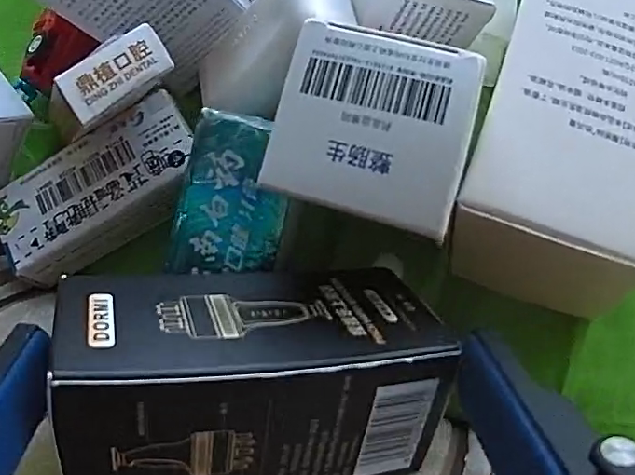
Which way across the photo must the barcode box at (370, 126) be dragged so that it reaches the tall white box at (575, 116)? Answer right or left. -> right
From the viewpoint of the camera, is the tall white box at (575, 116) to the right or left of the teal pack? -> right
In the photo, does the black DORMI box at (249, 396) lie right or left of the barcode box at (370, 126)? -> left
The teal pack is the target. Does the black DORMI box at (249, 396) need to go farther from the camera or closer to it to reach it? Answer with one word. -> farther
